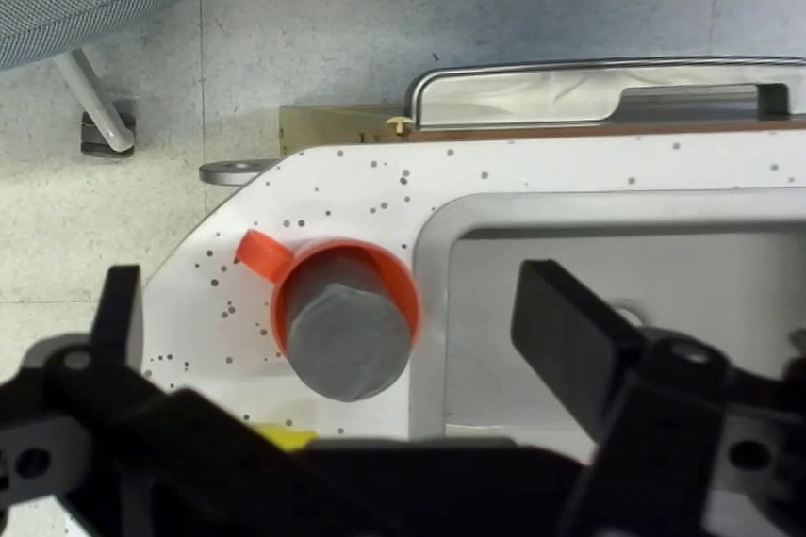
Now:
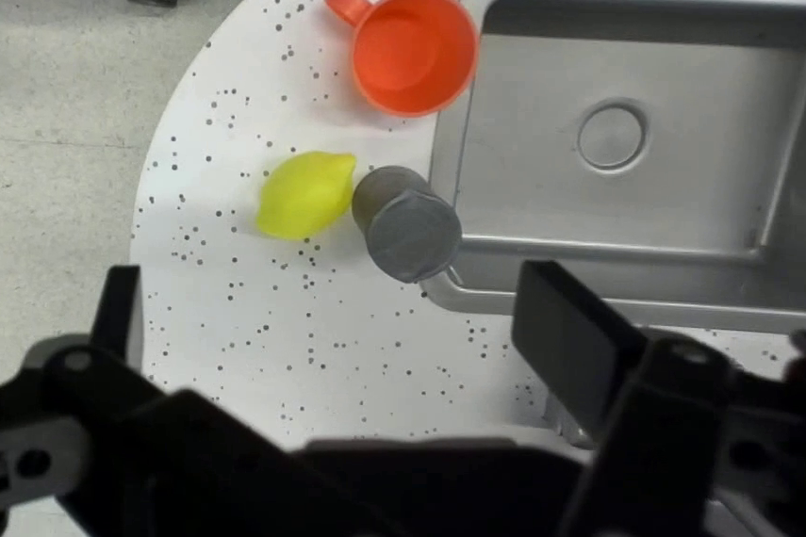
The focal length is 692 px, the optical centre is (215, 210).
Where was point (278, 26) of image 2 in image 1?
[214, 281]
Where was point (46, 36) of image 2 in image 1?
[0, 193]
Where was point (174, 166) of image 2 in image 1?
hidden
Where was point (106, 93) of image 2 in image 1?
[67, 246]
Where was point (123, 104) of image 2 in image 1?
[85, 256]
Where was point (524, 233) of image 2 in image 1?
hidden
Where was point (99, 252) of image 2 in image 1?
hidden
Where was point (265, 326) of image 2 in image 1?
out of view
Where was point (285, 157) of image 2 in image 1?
hidden
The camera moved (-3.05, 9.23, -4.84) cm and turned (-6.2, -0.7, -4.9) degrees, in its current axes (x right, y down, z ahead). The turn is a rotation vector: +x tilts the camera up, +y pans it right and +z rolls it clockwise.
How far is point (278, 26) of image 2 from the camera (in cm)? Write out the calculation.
In image 1: (214, 281)
Lens distortion: small
Corrected for the turn = (214, 281) rotated by (6.2, 0.7, 4.9) degrees = (220, 206)
Parallax in y = 206 − 26 = 180 px
Pixels from centre = 206 − 210 = -4 px
Depth = (focal length × move down − pixels from centre × move ahead) ÷ parallax = (692 × 9.23 − (-4) × (-4.84)) ÷ 180 = (6387.16 − 19.36) ÷ 180 = 6367.8 ÷ 180 = 35.4 cm
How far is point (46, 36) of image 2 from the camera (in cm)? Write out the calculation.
In image 1: (0, 193)
Lens distortion: small
Corrected for the turn = (0, 193) rotated by (6.2, 0.7, 4.9) degrees = (13, 100)
Parallax in y = 100 − 36 = 64 px
Pixels from centre = 100 − 210 = -110 px
Depth = (focal length × move down − pixels from centre × move ahead) ÷ parallax = (692 × 9.23 − (-110) × (-4.84)) ÷ 64 = (6387.16 − 532.4) ÷ 64 = 5854.76 ÷ 64 = 91.5 cm
